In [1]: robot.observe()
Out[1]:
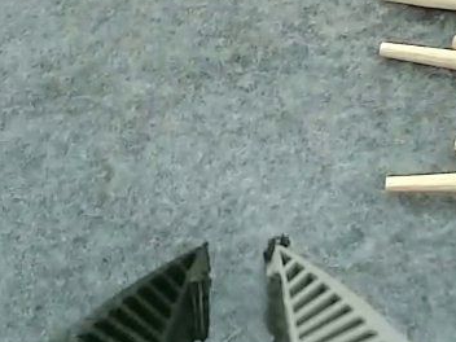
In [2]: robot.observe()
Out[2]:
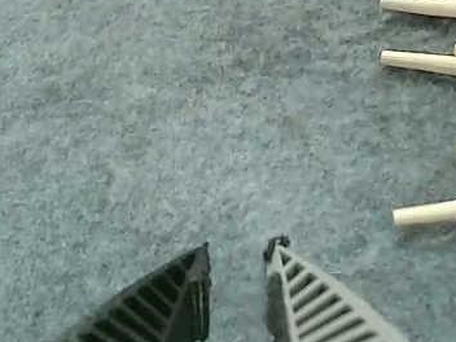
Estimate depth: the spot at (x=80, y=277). 189 mm
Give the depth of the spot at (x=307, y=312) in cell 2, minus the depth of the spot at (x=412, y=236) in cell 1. -53 mm
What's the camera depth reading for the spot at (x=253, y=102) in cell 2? 193 mm
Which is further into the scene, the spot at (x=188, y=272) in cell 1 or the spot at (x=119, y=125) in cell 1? the spot at (x=119, y=125) in cell 1
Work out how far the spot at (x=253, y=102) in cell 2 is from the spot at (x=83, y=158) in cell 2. 64 mm
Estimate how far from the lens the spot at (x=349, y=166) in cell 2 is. 174 mm
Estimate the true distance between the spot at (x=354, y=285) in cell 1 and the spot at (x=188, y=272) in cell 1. 58 mm
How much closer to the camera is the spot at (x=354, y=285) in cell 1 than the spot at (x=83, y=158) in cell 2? 45 mm
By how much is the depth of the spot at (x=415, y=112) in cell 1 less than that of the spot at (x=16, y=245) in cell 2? 27 mm
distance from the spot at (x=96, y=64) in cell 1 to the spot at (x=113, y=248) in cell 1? 75 mm
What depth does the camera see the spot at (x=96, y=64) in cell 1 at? 223 mm
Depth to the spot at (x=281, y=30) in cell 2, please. 201 mm
